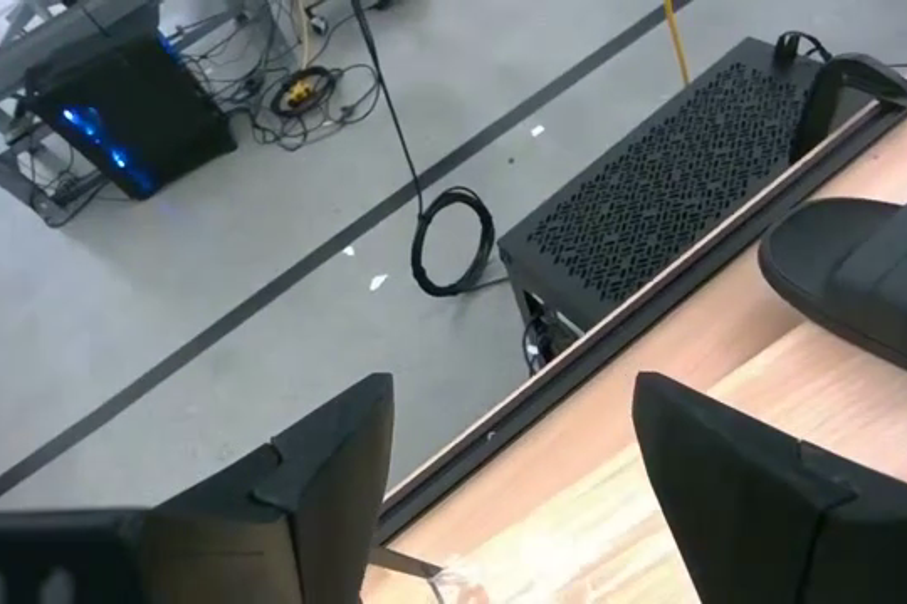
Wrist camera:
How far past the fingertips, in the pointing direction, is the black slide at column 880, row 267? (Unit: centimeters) 19.7 cm
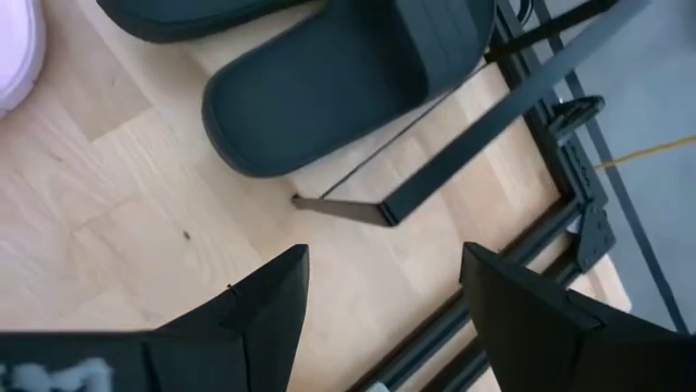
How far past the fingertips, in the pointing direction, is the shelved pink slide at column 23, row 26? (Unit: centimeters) 13.9 cm
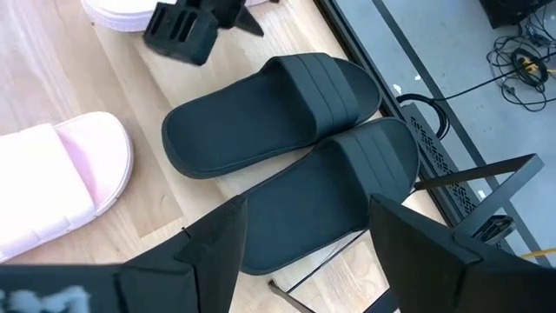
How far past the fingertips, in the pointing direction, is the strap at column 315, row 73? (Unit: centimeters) 19.5 cm
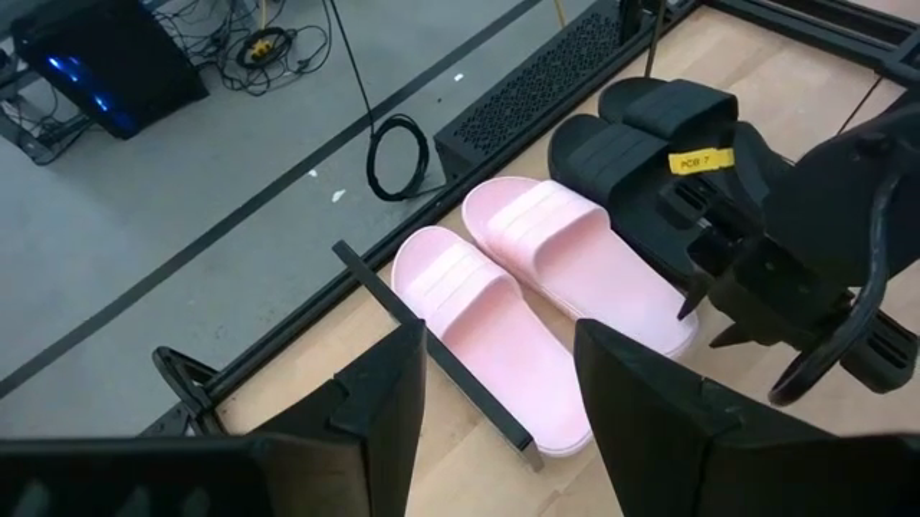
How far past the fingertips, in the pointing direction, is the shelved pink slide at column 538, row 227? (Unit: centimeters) 32.1 cm
